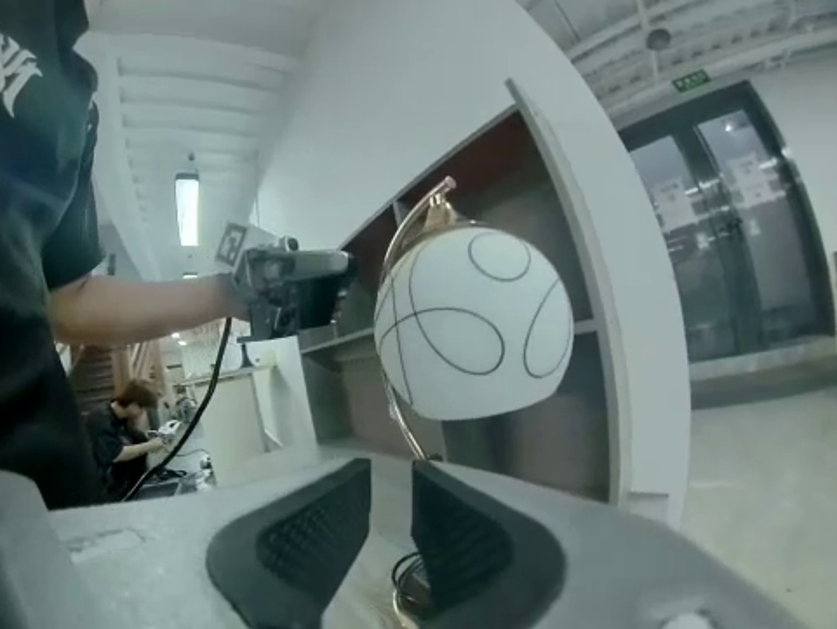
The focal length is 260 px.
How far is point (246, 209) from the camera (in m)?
2.155
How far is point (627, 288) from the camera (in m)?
0.289
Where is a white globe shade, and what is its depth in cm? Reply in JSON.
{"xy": [472, 314], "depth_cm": 12.2}
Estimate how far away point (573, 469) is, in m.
0.352
